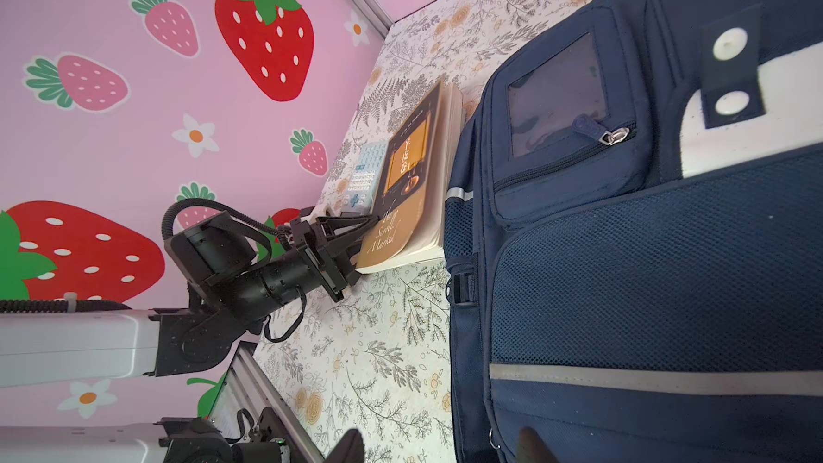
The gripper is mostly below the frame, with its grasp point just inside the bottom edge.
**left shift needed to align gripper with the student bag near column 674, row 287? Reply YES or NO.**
NO.

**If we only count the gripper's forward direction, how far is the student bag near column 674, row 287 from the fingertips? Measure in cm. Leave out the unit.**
6.7

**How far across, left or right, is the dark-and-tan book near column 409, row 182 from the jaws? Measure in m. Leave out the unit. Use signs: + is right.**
-0.031

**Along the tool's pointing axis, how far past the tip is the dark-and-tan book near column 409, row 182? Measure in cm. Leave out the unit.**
31.3

